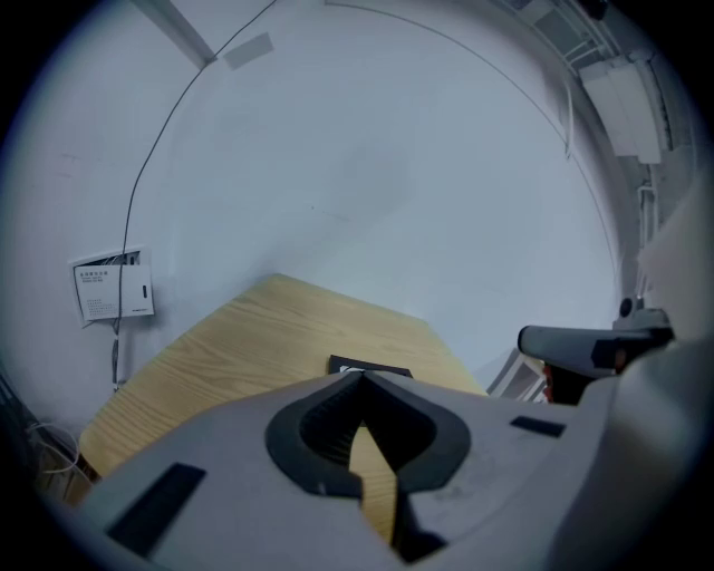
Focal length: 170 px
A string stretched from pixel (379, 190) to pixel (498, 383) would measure 140 centimetres.
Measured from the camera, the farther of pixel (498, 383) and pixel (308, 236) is pixel (498, 383).
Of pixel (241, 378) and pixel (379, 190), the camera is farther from pixel (379, 190).
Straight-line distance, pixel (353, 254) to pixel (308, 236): 16 centimetres.
